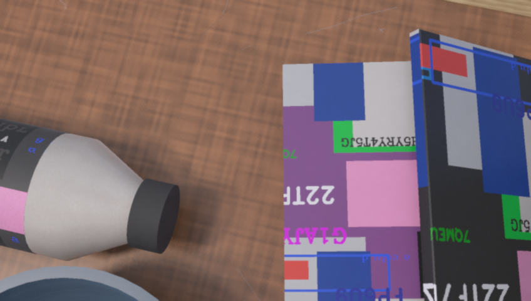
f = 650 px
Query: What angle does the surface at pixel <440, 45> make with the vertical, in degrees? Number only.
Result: 56
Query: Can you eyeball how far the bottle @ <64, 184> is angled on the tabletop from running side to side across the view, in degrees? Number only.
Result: 13
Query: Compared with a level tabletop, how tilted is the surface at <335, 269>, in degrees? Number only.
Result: 0
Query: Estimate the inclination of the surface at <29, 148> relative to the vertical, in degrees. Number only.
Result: 60
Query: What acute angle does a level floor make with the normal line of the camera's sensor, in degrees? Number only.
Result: 76
